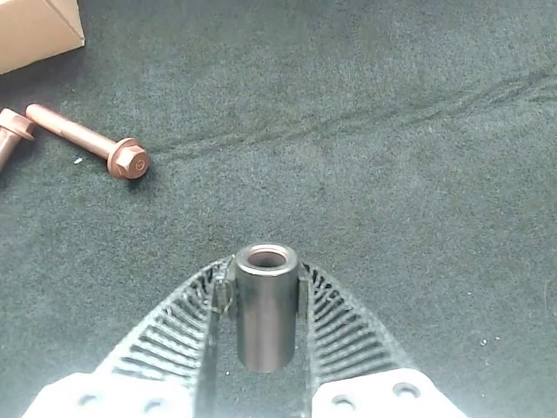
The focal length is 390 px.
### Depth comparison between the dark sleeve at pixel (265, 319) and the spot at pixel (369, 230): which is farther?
Probably the spot at pixel (369, 230).

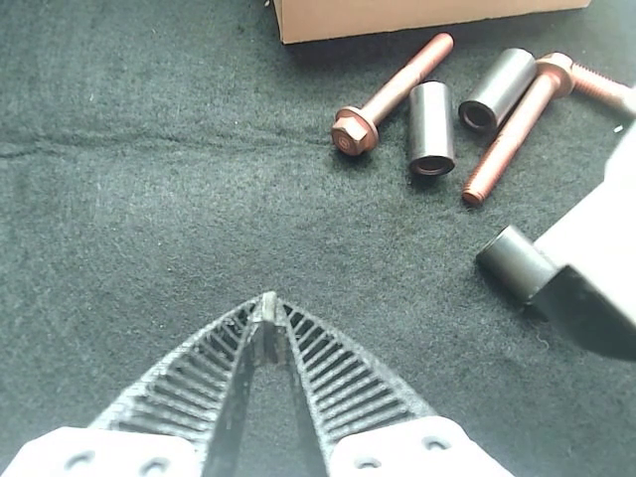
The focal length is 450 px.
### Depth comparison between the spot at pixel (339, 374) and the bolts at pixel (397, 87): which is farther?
Probably the bolts at pixel (397, 87).

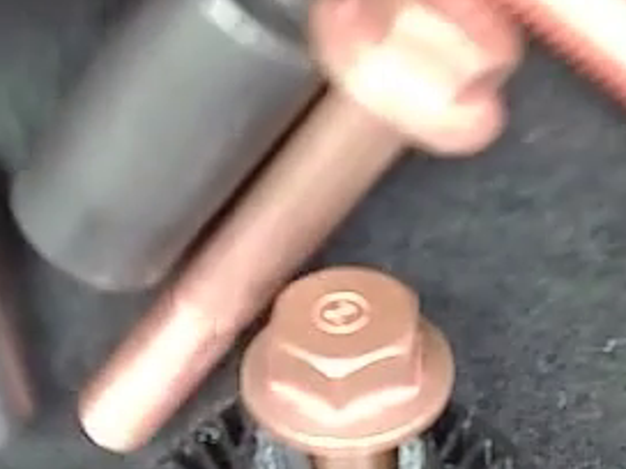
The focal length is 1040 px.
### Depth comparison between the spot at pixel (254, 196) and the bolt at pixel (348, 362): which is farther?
Probably the spot at pixel (254, 196).

